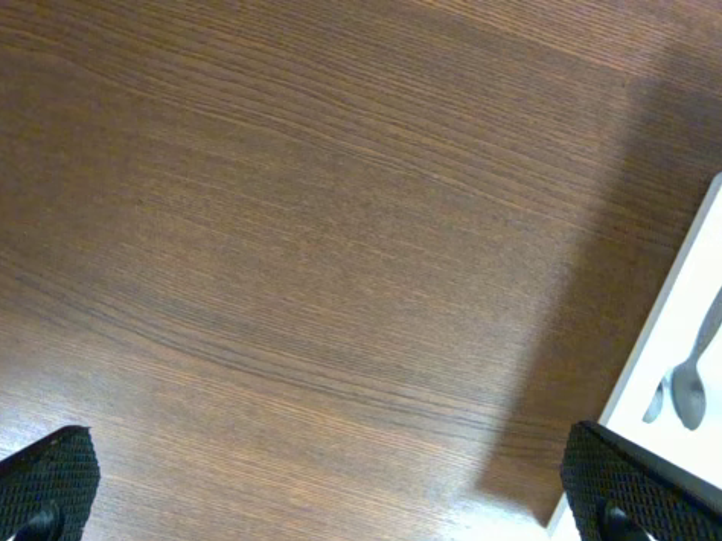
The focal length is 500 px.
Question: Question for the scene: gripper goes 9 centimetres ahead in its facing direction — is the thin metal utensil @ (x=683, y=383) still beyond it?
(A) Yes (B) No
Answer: A

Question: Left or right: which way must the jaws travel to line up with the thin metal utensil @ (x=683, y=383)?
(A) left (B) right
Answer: B

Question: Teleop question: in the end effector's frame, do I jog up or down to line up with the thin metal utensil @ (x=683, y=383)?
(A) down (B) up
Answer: A

